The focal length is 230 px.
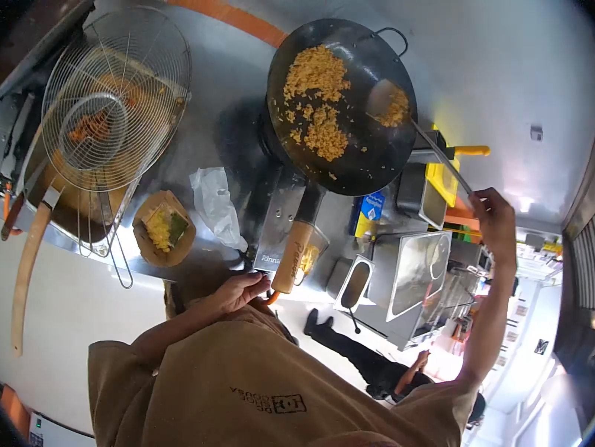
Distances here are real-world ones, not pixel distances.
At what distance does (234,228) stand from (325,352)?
1.350 m

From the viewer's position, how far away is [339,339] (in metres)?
1.626

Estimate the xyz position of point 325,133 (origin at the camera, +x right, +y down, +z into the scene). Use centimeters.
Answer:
(6.2, -20.2, 48.4)

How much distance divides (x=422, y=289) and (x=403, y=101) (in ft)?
3.130

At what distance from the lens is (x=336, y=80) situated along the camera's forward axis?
46.2 centimetres

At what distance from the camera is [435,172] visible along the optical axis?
2.478ft

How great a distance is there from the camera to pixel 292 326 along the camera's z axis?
1866 millimetres

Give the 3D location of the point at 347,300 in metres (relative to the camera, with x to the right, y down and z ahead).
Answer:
(0.160, 0.244, 0.688)

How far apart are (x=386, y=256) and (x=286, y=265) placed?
0.587m

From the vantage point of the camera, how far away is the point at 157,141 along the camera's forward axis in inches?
11.23

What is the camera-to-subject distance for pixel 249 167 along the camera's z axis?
0.609 meters

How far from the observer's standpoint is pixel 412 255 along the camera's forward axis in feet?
3.179

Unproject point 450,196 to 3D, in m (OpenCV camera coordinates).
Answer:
(0.698, -0.125, 0.866)

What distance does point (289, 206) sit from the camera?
1.736ft

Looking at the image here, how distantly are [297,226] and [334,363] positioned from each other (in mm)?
1257

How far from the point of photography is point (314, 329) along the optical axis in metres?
1.743

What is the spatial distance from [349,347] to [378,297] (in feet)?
2.995

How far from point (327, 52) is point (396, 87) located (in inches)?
6.79
